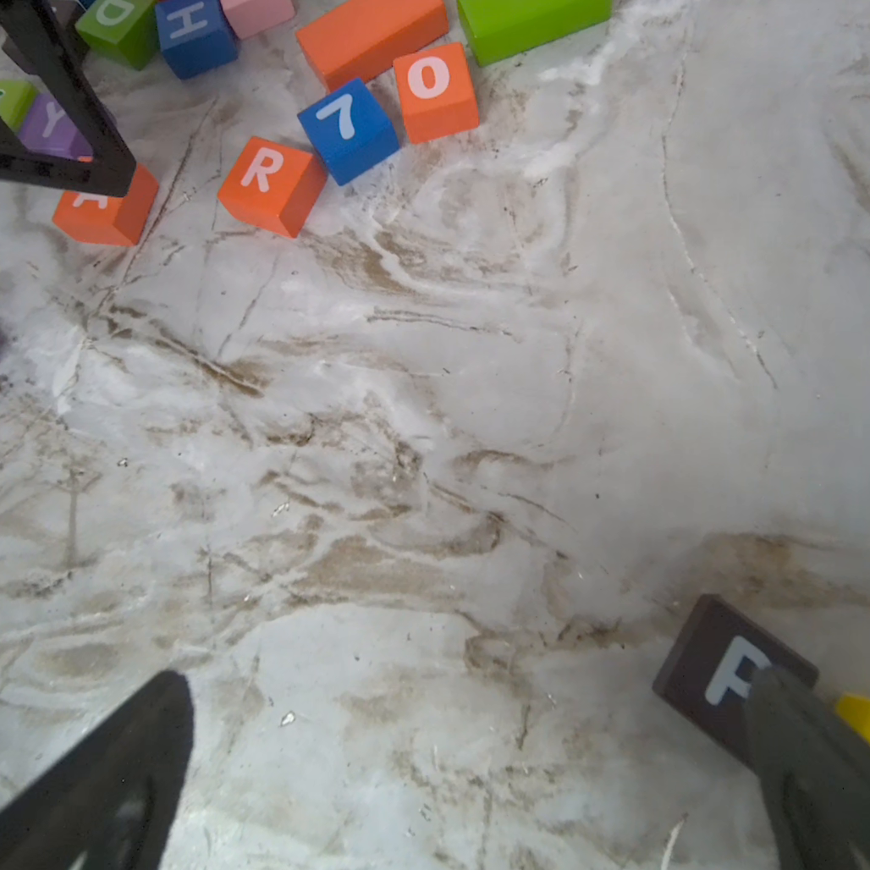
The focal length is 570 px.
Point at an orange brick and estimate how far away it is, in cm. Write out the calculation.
Location: (272, 186)
Opposite edges: (234, 165), (313, 206)
Apparent size = sqrt((313 - 234)^2 + (206 - 165)^2) = 89 px
True size ≈ 3.3 cm
Distance from the camera = focal length * true size / apparent size = 570 * 3.3 / 89 = 21.1 cm
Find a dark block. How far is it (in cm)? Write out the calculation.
Location: (723, 645)
Opposite edges: (696, 725), (765, 630)
Apparent size = sqrt((765 - 696)^2 + (725 - 630)^2) = 117 px
True size ≈ 2.9 cm
Distance from the camera = focal length * true size / apparent size = 570 * 2.9 / 117 = 14.1 cm
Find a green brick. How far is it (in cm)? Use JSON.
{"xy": [542, 0], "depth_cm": 23.2}
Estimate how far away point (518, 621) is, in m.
0.171
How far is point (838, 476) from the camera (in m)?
0.173
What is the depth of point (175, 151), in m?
0.250
